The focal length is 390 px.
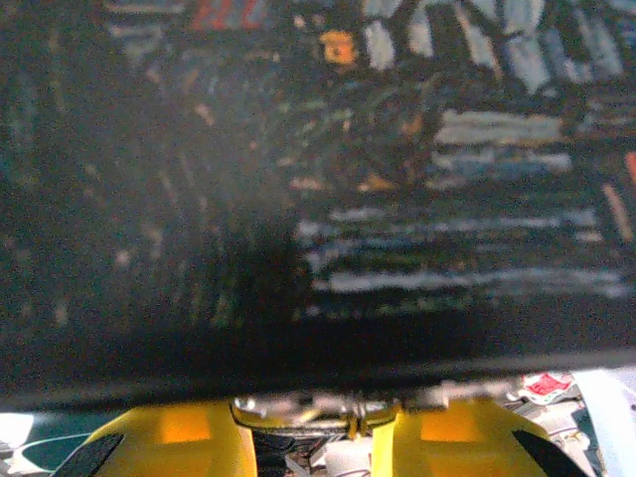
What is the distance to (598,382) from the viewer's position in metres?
0.346

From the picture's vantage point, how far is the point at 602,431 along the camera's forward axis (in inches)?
13.46

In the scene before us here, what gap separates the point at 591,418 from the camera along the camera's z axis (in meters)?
0.354

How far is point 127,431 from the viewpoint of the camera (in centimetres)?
6.3

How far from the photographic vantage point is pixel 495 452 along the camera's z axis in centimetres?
5.7

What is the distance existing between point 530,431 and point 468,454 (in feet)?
0.038

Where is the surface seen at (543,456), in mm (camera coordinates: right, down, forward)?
(33, 31, 56)

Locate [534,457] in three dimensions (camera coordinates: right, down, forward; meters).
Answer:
(0.032, 0.031, 0.055)

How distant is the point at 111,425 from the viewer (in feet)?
0.213

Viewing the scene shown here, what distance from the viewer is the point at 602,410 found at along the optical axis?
1.120 feet

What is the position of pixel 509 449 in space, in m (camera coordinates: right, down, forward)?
(0.029, 0.031, 0.057)

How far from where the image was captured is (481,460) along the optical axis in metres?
0.058

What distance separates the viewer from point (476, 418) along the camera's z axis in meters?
0.066
